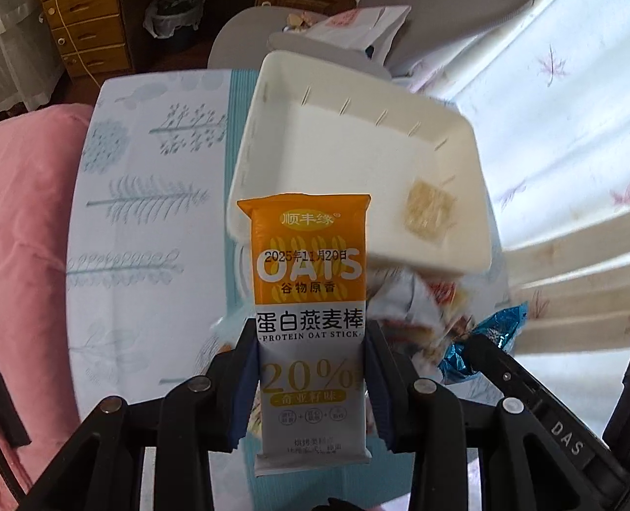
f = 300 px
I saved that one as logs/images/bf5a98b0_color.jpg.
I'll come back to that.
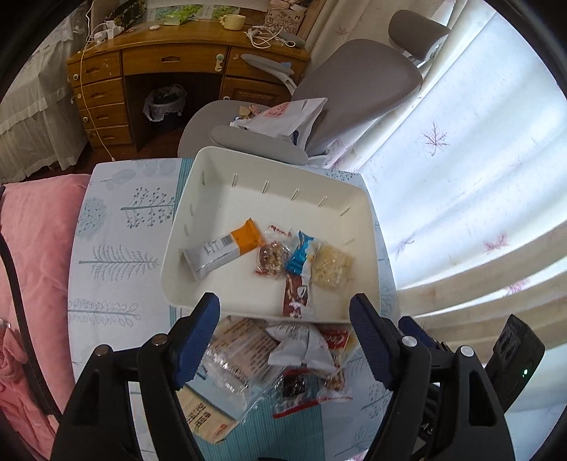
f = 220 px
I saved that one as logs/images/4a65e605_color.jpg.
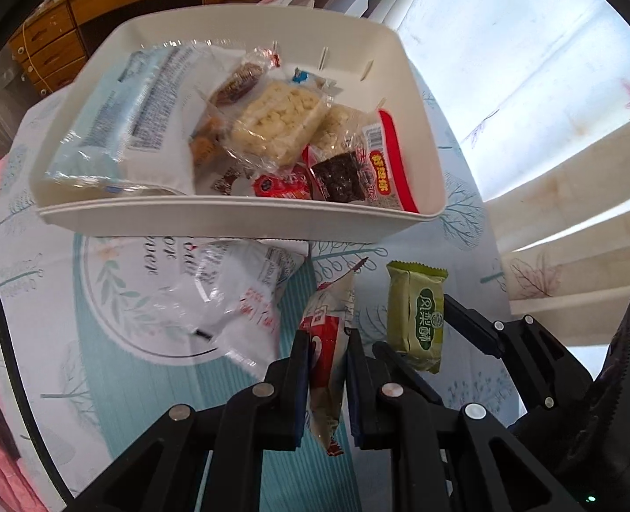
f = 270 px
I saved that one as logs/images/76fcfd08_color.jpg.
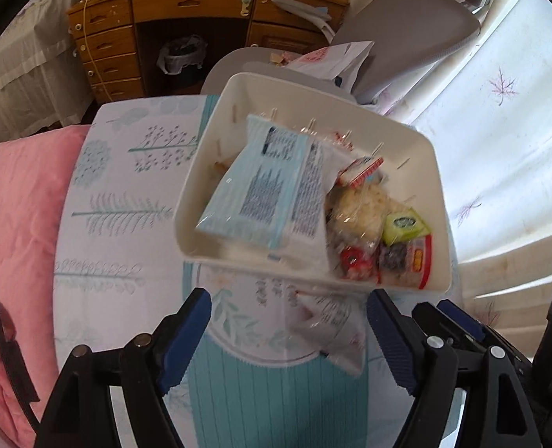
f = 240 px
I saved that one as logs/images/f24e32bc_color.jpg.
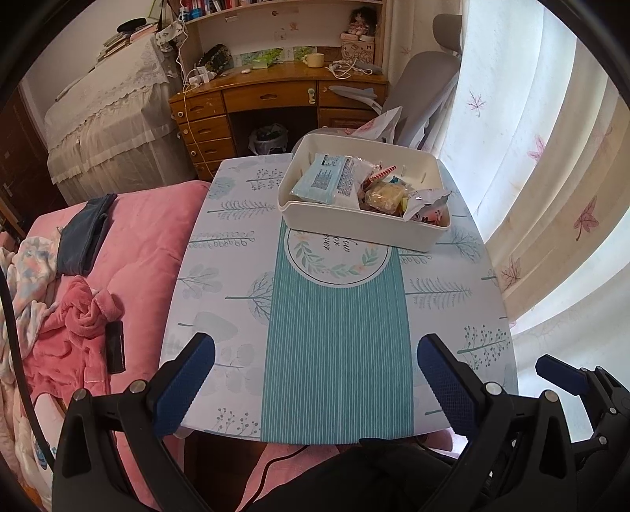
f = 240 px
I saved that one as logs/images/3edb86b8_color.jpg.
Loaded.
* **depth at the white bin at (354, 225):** 420 mm
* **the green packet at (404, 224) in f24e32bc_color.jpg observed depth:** 281 mm
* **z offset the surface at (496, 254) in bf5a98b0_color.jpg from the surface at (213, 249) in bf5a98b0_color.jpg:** 131 mm
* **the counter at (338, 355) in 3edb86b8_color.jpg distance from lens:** 355 mm
